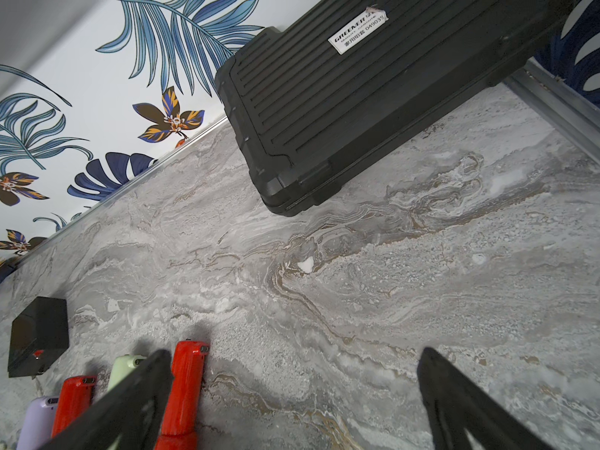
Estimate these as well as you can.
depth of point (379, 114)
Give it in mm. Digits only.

261

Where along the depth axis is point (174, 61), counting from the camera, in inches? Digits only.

16.5

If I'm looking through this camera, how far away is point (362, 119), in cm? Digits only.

26.6

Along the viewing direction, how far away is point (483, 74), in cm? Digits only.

26.6

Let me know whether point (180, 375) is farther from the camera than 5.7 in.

Yes

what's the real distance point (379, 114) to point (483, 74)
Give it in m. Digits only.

0.119

